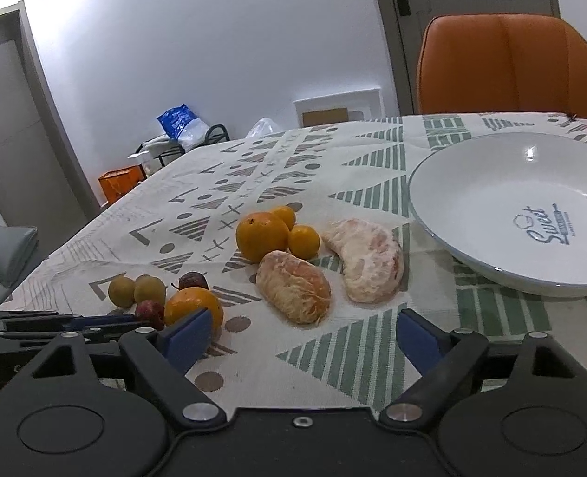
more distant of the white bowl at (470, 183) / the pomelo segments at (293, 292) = The white bowl.
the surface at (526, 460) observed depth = 0.037 m.
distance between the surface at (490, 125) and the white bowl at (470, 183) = 0.199 m.
